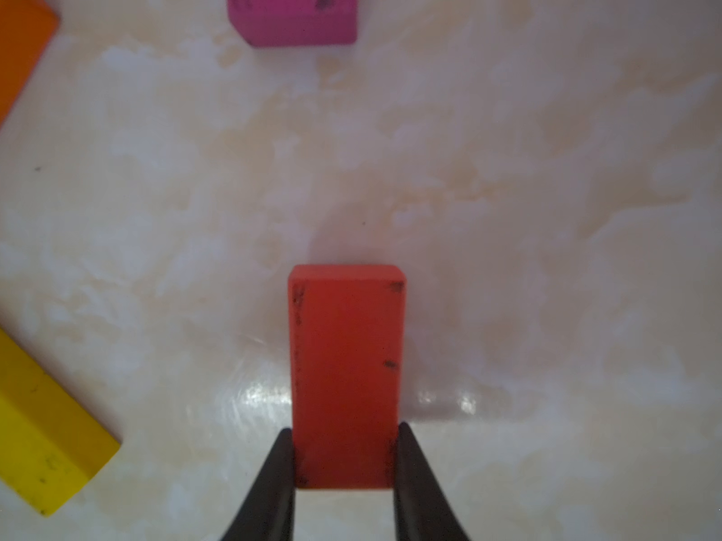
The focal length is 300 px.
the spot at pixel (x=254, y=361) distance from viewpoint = 4.0 in
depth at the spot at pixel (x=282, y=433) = 3.4 in
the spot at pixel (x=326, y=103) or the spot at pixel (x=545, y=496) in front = the spot at pixel (x=326, y=103)
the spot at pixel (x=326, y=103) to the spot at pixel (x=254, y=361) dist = 3.1 in
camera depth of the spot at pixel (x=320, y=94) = 3.2 in
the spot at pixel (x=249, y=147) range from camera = 3.3 in
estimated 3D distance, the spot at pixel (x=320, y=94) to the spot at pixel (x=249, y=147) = 0.9 in
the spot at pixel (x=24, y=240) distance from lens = 3.6 in
